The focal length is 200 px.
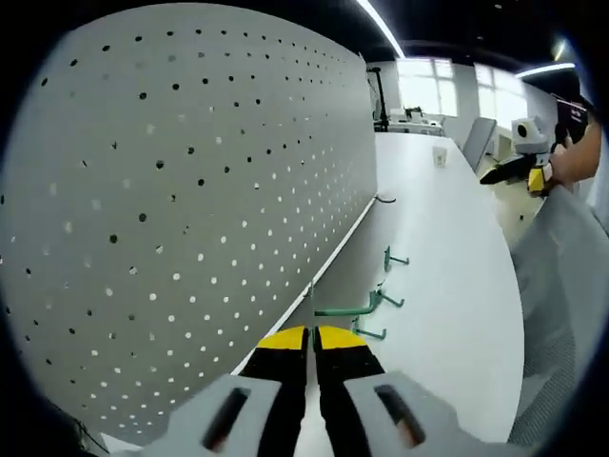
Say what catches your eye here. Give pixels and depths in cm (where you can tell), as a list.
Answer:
- pegboard (171, 209): 11.6 cm
- table (457, 305): 21.4 cm
- green hook (344, 311)

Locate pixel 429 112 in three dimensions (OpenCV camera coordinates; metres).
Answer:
(3.180, -3.140, 3.848)

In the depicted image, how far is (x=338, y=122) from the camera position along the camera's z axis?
285 millimetres

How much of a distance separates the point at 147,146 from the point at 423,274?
0.365 meters

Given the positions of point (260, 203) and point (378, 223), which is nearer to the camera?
point (260, 203)

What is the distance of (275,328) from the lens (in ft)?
0.806

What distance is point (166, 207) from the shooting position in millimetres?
113

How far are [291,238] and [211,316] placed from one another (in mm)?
128

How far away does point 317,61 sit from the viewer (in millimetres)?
206

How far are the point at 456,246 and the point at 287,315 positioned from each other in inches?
12.94

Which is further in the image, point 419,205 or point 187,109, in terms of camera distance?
point 419,205

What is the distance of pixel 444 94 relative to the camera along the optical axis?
3.375 m

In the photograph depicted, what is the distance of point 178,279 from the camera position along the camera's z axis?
0.420ft

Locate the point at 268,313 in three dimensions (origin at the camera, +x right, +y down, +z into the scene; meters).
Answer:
(-0.048, 0.099, 0.230)

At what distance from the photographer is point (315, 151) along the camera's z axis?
0.814ft

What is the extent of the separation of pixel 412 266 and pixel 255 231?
255 millimetres

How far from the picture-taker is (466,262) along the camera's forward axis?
0.271 metres

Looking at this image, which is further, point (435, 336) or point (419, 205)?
point (419, 205)
